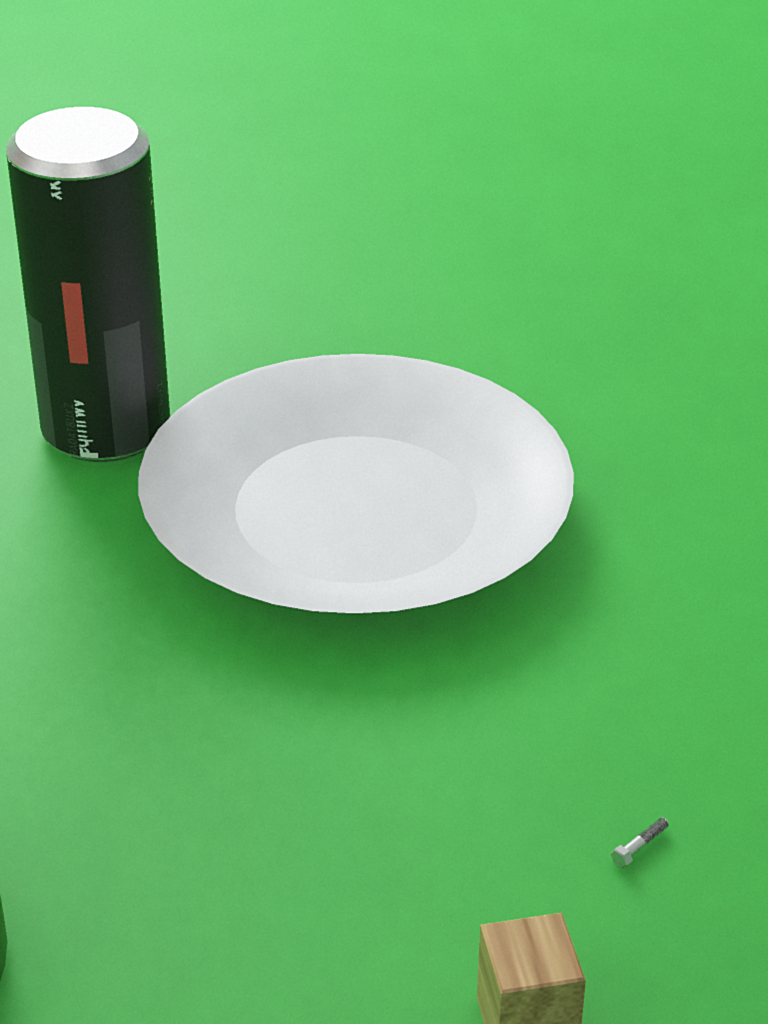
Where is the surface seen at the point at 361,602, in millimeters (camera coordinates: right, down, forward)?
(-8, 32, 712)

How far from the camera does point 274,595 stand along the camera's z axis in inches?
28.06

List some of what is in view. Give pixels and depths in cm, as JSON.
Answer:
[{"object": "bolt", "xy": [638, 843], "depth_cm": 63.8}, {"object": "block", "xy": [529, 972], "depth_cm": 55.9}]

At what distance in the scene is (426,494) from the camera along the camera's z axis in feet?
2.576

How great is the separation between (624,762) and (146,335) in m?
0.254

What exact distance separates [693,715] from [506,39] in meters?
0.554

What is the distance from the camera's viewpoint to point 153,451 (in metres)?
0.780

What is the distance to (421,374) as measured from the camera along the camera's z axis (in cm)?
82.7

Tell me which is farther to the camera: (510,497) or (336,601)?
(510,497)

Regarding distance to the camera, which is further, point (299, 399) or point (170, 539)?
point (299, 399)

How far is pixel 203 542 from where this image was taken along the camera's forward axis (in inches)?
29.35

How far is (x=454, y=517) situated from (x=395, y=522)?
23 millimetres

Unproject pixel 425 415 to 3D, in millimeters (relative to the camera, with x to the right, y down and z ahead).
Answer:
(17, -39, 817)

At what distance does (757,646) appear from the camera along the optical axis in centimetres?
72.0

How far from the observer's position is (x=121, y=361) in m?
0.778

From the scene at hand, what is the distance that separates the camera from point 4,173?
1003 mm

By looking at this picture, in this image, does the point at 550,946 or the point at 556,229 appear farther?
the point at 556,229

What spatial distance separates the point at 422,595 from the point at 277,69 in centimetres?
47.6
